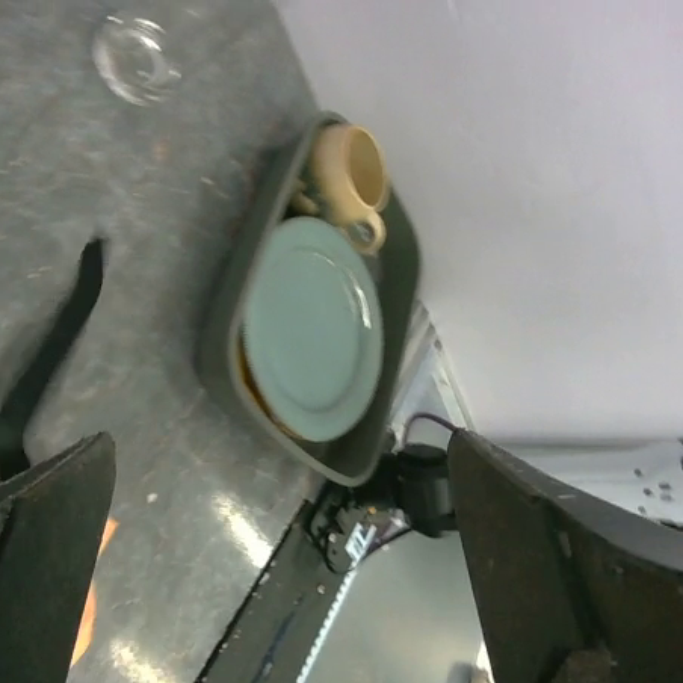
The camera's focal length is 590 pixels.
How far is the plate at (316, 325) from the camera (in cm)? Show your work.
Real size ≈ 21.9 cm
Edge pixels: (312, 218), (312, 441)
Size in pixels = 441 - 218 = 223 px
Distance = focal length · real size / size in pixels = 590 · 21.9 / 223 = 57.9 cm
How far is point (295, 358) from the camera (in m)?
0.578
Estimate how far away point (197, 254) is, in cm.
53.2
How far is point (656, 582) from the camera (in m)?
0.065
